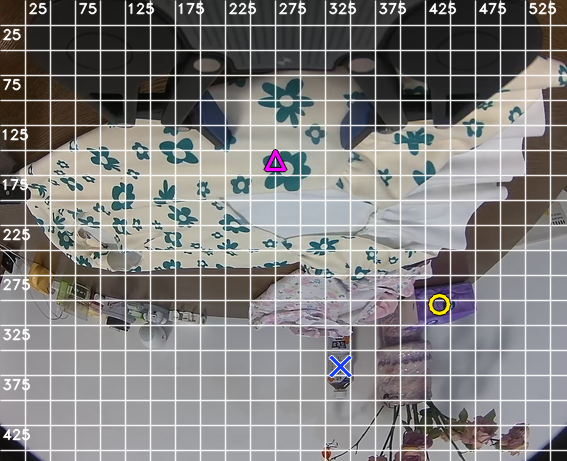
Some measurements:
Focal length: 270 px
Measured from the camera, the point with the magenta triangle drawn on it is 16.7 cm away.
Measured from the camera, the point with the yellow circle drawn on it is 39.0 cm away.
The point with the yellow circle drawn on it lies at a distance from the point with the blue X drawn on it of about 27.0 cm.
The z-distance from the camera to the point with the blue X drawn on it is 50.8 cm.
